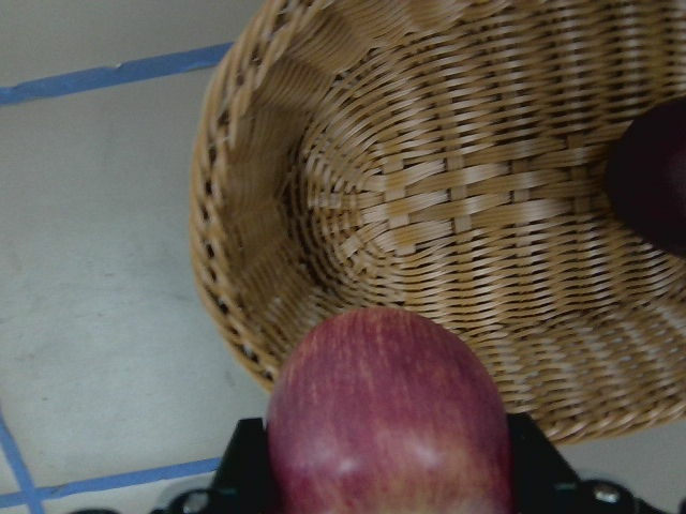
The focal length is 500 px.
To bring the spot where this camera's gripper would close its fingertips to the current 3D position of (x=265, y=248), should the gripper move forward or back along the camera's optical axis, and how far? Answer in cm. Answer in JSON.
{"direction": "forward", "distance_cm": 8.8}

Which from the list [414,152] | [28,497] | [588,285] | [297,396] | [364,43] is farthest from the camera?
[28,497]

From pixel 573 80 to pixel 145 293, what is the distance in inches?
10.26

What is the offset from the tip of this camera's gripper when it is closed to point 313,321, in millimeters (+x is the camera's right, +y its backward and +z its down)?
(-29, -106, -23)

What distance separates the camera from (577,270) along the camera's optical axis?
0.286 m

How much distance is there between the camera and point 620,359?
275mm

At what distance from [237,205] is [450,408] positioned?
135 millimetres

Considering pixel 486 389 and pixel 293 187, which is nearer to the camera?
pixel 486 389

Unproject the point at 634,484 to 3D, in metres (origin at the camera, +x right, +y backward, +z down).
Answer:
(0.195, -0.334, 0.154)

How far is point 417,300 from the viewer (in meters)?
0.284

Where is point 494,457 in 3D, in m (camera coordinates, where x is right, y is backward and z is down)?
(0.036, -0.122, 0.049)

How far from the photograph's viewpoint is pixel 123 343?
0.963 ft

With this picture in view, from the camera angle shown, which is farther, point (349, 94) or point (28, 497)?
point (28, 497)

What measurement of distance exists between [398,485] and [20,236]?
0.258 m

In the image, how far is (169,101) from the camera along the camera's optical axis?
0.258m

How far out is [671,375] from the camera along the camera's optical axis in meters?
0.263

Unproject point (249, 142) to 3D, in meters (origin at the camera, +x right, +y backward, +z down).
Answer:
(-0.041, -0.213, -0.049)

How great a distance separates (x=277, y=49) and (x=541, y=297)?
19.8 cm

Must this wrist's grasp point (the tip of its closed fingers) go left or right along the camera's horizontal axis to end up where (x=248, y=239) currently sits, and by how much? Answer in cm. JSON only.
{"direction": "left", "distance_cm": 5.7}

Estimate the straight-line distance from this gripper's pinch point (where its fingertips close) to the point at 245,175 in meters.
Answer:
0.125

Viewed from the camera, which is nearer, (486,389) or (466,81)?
(486,389)

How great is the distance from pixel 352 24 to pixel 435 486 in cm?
19.0

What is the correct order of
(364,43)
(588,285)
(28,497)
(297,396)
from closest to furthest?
1. (297,396)
2. (364,43)
3. (588,285)
4. (28,497)

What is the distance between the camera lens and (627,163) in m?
0.241

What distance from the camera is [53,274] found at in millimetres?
281

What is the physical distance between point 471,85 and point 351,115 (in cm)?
6.4

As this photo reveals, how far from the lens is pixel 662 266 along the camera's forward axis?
0.286m
